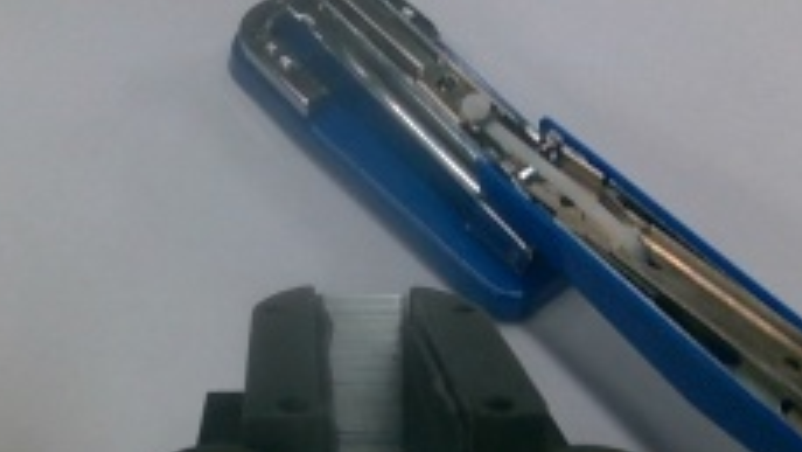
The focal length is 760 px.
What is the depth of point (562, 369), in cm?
19.5
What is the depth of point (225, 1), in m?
0.272
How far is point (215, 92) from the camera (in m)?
0.249
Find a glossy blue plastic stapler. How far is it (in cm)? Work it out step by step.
Pixel: (527, 222)
Opposite edges: (532, 310), (633, 184)
Size in pixels = √((633 - 532)² + (310 - 184)²) = 161 px
Real size ≈ 3.9 cm
Distance = focal length · real size / size in pixels = 760 · 3.9 / 161 = 18.4 cm
